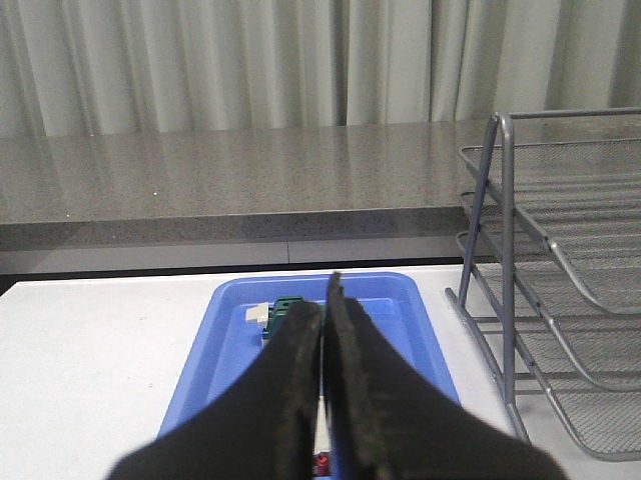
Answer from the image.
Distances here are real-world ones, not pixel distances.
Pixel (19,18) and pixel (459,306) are 46.8 inches apart.
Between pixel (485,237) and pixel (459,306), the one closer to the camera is pixel (485,237).
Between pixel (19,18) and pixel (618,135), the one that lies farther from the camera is pixel (19,18).
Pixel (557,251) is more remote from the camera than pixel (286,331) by 10.1 inches.
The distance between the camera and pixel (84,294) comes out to 27.6 inches.
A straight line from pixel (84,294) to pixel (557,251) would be 24.3 inches long.
